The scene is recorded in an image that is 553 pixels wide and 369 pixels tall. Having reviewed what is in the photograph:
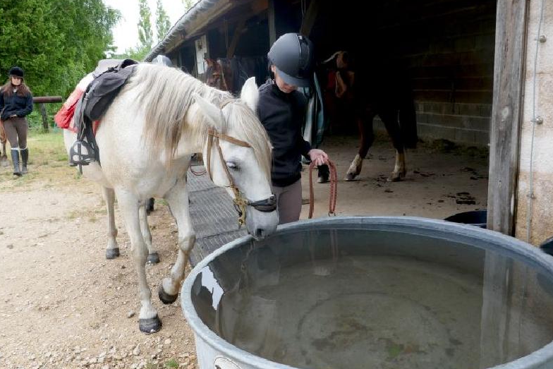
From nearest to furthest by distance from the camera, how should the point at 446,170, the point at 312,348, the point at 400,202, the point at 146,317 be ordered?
the point at 312,348
the point at 146,317
the point at 400,202
the point at 446,170

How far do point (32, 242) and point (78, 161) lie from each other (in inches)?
102

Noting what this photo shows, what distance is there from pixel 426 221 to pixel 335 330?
0.76 m

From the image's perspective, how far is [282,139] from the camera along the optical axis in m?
2.48

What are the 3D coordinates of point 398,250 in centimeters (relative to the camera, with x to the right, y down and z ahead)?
(68, 36, 225)

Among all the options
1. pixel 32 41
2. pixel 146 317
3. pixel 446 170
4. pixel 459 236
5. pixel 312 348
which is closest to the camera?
pixel 312 348

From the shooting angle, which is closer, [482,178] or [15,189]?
[482,178]

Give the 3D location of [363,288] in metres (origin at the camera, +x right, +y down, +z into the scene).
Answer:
(0.44, 0.53, 2.08)

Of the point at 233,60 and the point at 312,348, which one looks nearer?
the point at 312,348

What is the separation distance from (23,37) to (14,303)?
57.4 ft

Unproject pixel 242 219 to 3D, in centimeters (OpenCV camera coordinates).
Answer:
(-17, 18, 205)

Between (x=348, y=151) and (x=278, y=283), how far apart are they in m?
6.18

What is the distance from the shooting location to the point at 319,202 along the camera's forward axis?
486 cm

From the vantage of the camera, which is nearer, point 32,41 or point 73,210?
point 73,210

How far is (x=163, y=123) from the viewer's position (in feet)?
7.60

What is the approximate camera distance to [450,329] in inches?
68.3

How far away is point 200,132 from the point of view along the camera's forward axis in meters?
2.21

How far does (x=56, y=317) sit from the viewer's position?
10.3ft

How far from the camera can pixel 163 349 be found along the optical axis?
2624mm

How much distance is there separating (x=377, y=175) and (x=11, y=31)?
17.4 metres

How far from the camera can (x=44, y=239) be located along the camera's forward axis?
4.89 meters

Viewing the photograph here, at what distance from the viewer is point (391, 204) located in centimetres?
444

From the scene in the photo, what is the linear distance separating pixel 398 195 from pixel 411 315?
306cm
